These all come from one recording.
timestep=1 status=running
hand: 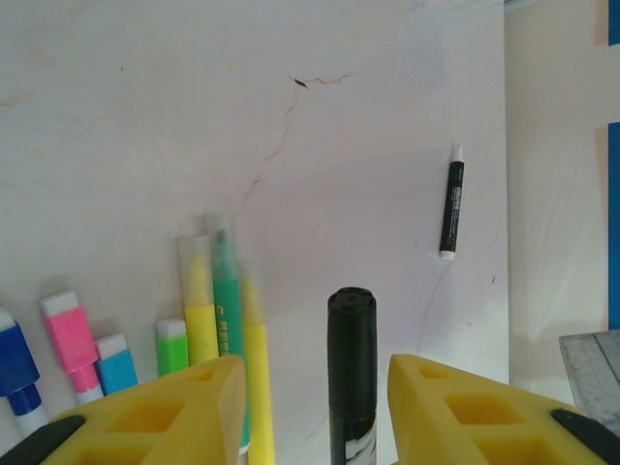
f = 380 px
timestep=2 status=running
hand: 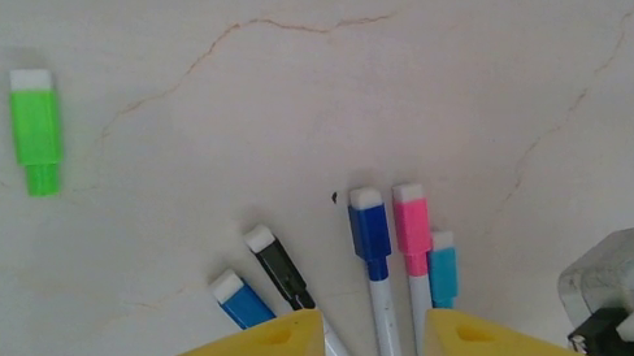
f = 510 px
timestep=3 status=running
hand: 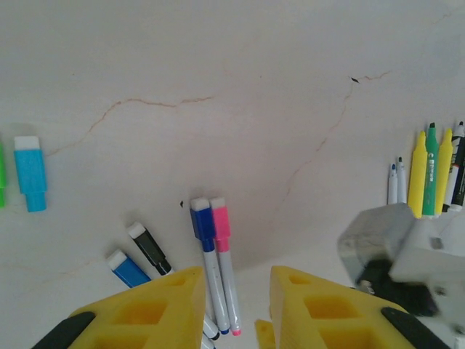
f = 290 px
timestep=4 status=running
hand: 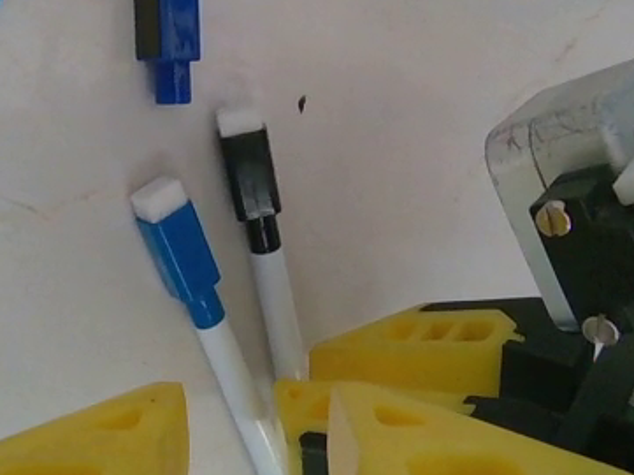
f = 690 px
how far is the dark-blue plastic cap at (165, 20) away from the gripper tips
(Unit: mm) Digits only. 97
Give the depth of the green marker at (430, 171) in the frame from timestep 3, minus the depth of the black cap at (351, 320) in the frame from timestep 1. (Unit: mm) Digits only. 261
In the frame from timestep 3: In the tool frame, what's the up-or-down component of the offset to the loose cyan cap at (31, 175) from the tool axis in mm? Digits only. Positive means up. +4
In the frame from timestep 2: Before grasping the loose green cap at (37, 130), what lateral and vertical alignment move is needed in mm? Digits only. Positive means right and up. (-109, +5)
